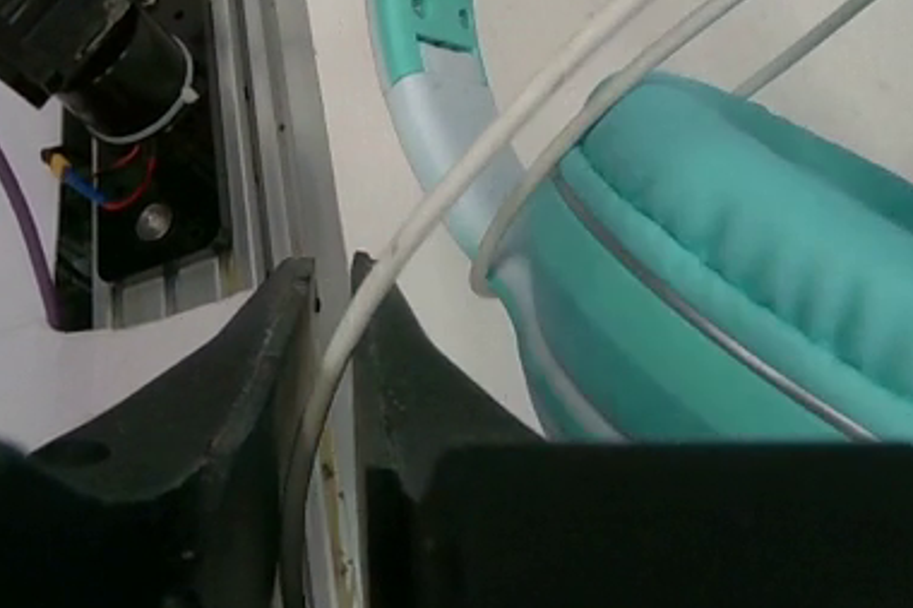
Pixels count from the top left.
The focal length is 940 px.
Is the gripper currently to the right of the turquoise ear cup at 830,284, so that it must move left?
no
